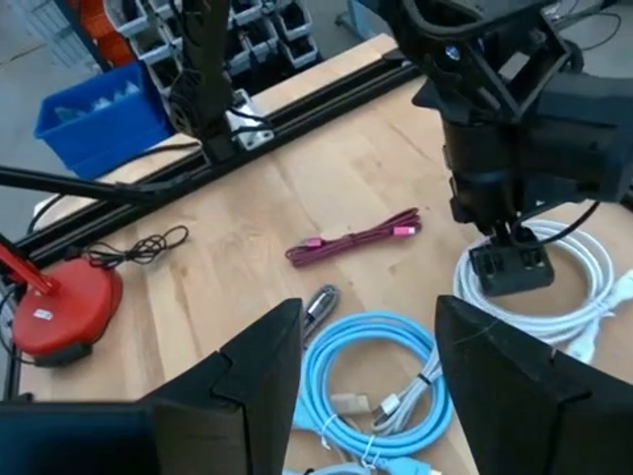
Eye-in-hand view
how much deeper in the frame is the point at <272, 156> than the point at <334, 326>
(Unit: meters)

0.269

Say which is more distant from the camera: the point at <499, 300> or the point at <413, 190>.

point at <413, 190>

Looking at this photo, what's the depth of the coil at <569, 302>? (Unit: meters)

0.405

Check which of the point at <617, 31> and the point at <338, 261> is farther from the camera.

point at <617, 31>

